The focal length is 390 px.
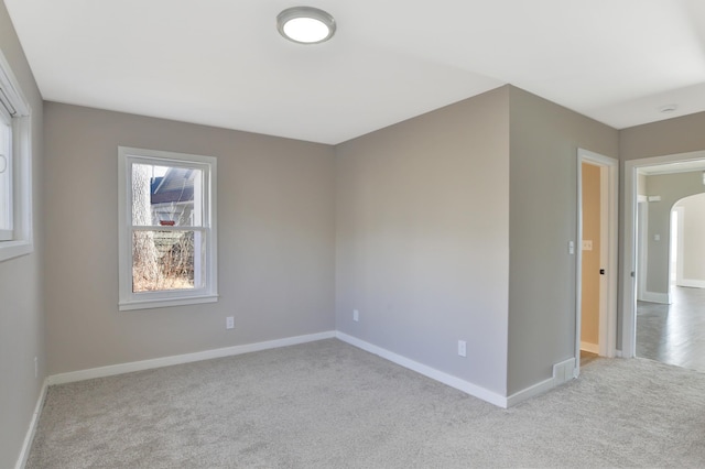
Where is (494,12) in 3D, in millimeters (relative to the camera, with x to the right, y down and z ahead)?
(711, -1115, 1964)

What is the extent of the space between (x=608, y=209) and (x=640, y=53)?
6.81 feet

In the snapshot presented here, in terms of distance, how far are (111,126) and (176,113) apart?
0.57m

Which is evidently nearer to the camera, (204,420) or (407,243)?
(204,420)

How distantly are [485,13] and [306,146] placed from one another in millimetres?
2981

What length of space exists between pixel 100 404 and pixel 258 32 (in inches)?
113

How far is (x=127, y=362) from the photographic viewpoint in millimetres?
3609

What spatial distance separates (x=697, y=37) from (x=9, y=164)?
4.08 metres

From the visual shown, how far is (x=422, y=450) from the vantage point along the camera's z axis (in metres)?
2.34

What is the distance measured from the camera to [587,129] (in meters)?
3.66

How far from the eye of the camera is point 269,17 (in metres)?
2.01

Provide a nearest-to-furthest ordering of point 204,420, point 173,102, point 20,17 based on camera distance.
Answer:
point 20,17
point 204,420
point 173,102

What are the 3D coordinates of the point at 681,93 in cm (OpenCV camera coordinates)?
(258, -111, 307)

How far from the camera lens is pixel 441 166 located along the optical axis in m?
3.46

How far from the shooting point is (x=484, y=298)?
3.09m

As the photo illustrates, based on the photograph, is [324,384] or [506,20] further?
[324,384]

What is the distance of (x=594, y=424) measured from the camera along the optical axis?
2.65 m

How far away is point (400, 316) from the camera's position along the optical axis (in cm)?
391

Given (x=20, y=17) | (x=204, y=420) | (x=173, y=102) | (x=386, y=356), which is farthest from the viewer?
(x=386, y=356)

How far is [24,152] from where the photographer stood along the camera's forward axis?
2.49 m

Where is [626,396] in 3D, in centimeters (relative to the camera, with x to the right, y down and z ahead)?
(217, 129, 310)

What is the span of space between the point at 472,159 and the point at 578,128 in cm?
120

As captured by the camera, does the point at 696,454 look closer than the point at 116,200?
Yes
